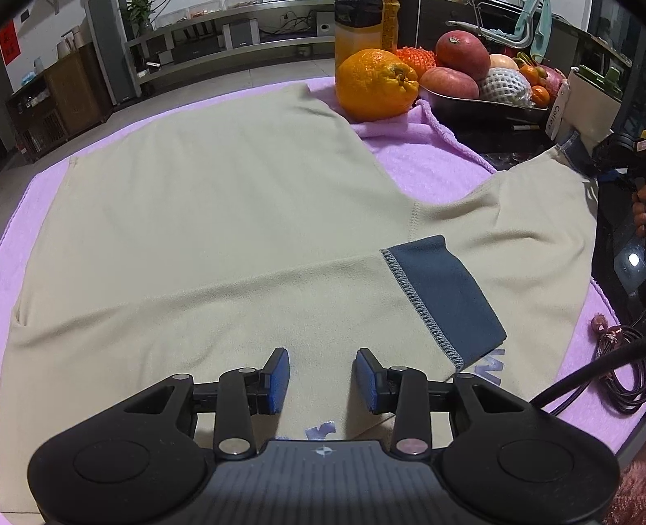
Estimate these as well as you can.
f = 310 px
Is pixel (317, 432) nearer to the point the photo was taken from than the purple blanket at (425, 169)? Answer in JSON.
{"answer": true}
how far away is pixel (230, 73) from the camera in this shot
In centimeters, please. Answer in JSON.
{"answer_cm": 177.2}
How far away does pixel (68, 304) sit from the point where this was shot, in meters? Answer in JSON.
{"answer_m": 0.186}
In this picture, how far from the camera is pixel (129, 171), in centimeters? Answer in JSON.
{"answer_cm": 30.6}
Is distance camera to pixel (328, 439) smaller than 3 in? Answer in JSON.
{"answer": false}
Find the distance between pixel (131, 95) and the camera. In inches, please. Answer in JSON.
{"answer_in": 64.7}
